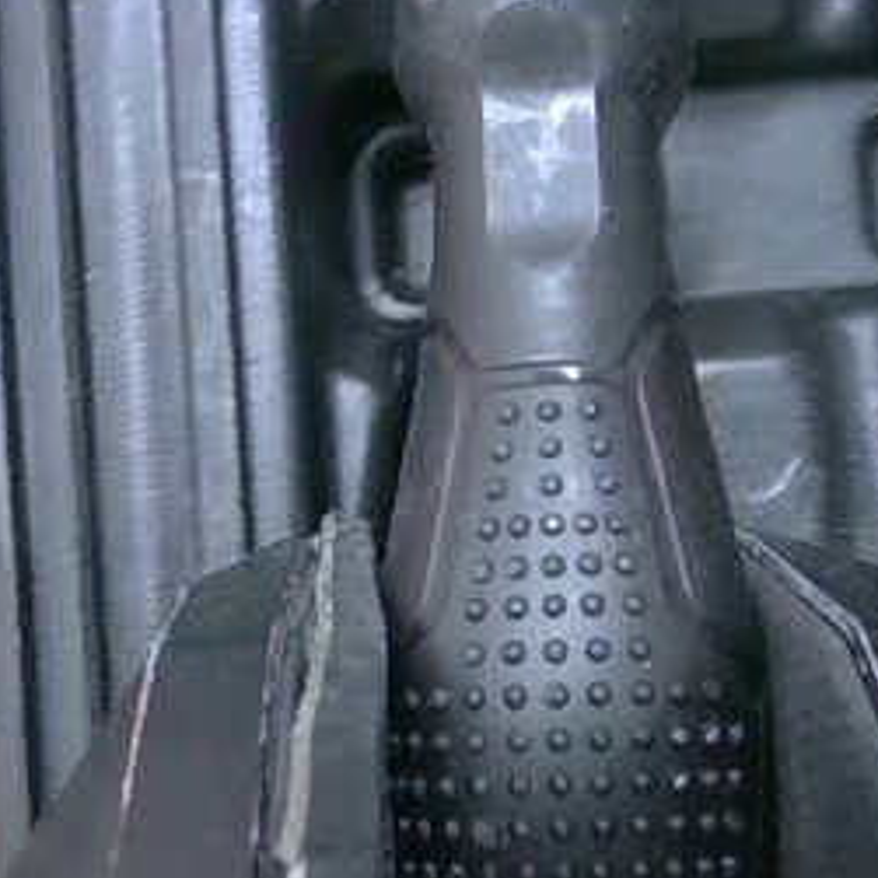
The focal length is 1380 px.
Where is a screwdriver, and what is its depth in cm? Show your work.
Pixel: (578, 690)
Edges: (402, 488), (723, 483)
Size in pixels = √((723 - 402)² + (488 - 483)²) = 321 px
Real size ≈ 1.9 cm
Depth = focal length · real size / size in pixels = 1380 · 1.9 / 321 = 8.2 cm
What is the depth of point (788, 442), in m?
0.111
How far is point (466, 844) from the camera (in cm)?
7.8
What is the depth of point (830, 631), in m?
0.073
